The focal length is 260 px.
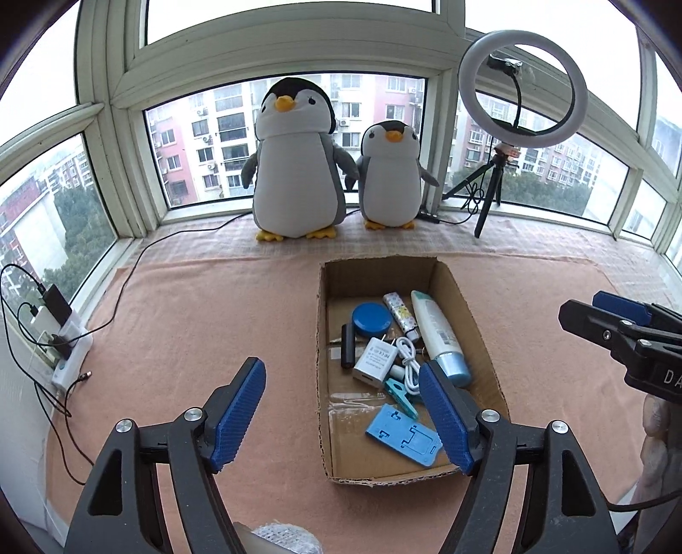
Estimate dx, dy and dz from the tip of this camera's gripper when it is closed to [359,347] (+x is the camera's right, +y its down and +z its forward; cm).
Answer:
(2.0, 3.4, 17.8)

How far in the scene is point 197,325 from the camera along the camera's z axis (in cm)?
33.4

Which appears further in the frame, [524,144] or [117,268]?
[117,268]

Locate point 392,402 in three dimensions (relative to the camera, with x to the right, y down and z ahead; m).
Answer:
(0.053, 0.119, 0.258)

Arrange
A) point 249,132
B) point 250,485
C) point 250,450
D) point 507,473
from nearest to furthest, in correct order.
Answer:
point 507,473 → point 250,485 → point 250,450 → point 249,132

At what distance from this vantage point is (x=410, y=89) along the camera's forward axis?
411 millimetres

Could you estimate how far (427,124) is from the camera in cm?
44.8

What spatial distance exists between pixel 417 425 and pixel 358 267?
0.673 ft

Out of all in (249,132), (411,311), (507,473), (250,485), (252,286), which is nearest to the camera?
(507,473)

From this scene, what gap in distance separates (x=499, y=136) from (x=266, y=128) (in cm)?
43.1

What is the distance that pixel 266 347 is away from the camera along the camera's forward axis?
1.032ft

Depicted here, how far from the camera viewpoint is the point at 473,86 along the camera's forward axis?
0.996ft

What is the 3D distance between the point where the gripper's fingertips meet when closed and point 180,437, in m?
0.087

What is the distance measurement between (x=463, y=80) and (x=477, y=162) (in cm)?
25.5

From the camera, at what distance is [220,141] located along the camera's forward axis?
0.470 meters

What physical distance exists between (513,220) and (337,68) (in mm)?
558

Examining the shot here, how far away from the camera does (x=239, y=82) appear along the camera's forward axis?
37.1 centimetres

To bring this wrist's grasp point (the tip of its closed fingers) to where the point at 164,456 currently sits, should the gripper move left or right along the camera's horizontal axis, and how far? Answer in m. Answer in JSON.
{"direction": "left", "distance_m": 0.055}

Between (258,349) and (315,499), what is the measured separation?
0.623 ft

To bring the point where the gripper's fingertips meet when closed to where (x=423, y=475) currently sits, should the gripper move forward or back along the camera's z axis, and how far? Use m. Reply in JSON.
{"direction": "forward", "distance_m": 0.061}

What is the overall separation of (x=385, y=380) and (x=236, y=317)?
0.714ft

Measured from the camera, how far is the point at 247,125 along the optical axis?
1.484ft

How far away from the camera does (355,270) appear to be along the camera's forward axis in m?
0.344

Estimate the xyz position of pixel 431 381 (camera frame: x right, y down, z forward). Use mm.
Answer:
(34, 35, 94)

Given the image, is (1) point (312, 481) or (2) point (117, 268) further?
(2) point (117, 268)

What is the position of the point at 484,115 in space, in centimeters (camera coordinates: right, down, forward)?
(26.1, -32.3, 35.3)

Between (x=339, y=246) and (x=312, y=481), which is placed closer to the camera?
(x=312, y=481)
